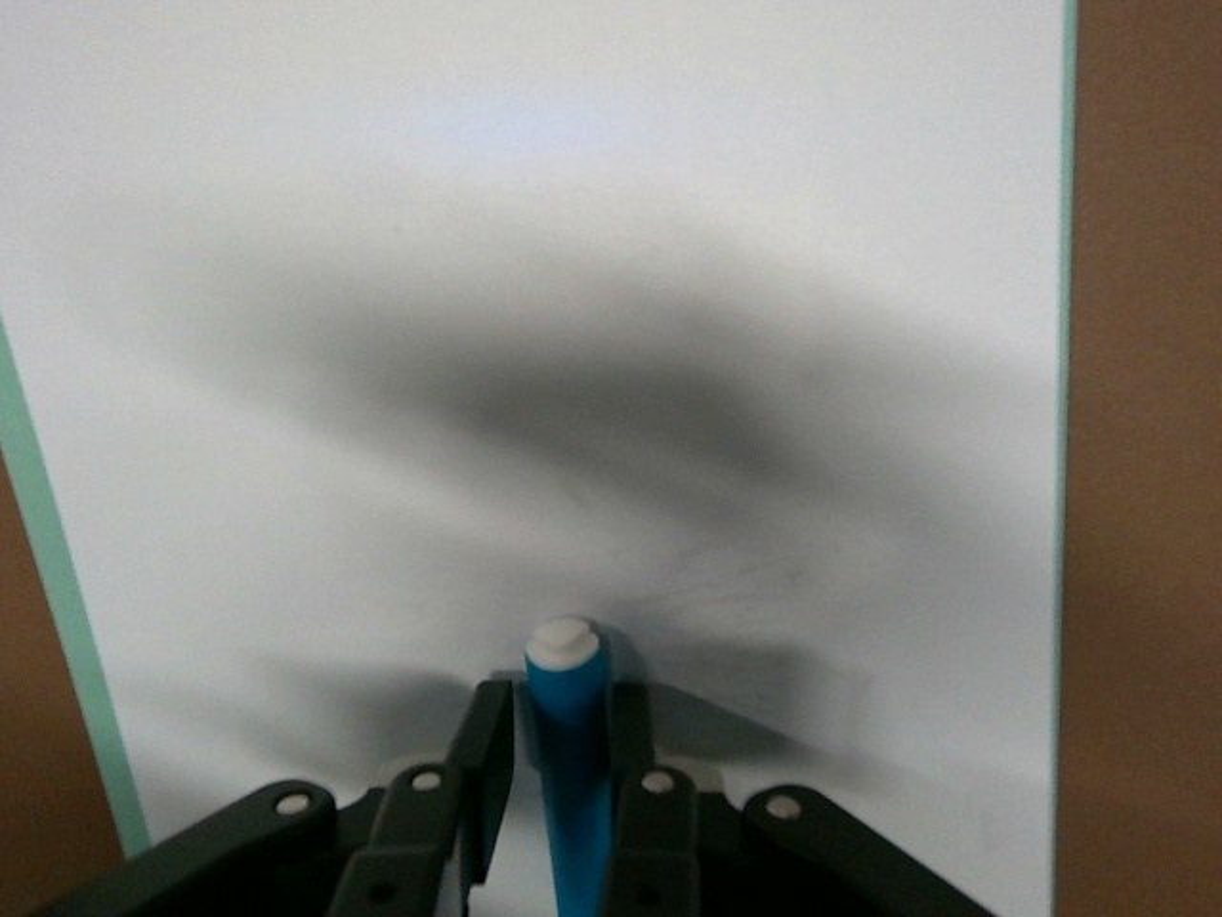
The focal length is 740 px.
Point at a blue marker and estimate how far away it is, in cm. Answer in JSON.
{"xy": [568, 744], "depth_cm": 15.2}
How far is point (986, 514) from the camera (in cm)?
15.1
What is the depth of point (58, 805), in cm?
18.2
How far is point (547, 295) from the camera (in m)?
0.146
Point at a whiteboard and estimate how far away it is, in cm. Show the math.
Location: (575, 285)
Opposite edges: (46, 458), (1056, 458)
Size in the image = 1056 - 46 = 1010 px
Actual size ≈ 21.4 cm
Distance = focal length × actual size / size in the image = 740 × 21.4 / 1010 = 15.7 cm
